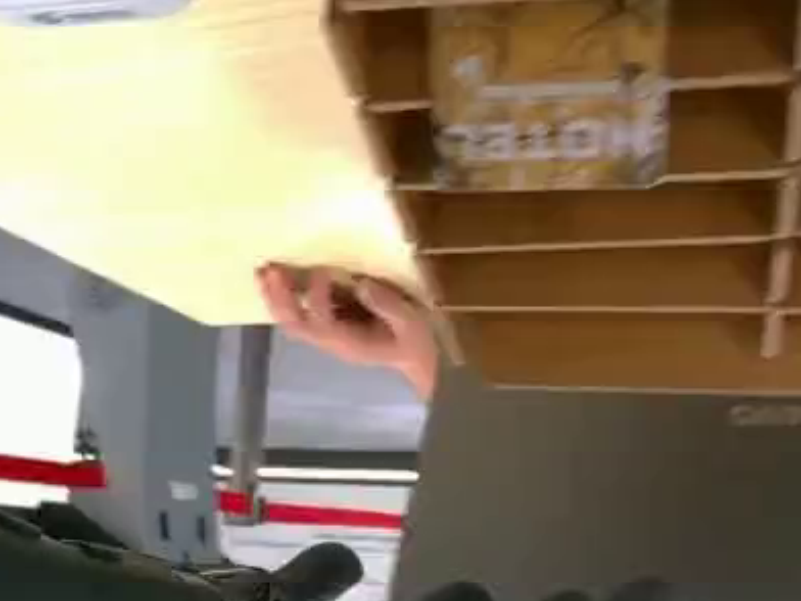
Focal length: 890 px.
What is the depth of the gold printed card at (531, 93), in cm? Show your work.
Physical size: about 5.8 cm
Edges: (432, 96), (669, 90)
Size in pixels = sqrt((669 - 432)^2 + (96 - 90)^2) = 237 px
Distance = focal length * physical size / size in pixels = 890 * 5.8 / 237 = 21.8 cm
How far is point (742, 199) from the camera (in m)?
0.25
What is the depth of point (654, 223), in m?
0.25
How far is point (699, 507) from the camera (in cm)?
37.3
